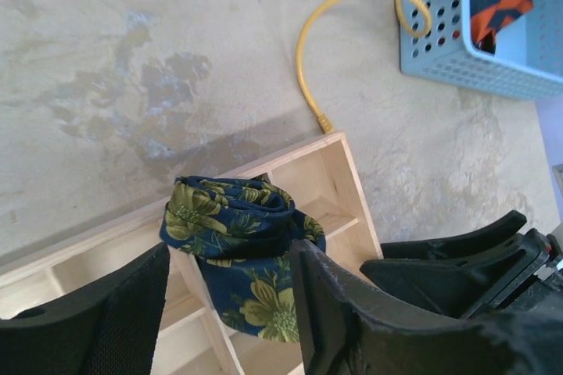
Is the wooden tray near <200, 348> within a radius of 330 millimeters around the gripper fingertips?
Yes.
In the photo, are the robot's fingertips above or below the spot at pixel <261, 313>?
Above.
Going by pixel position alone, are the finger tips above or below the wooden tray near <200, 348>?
Above.
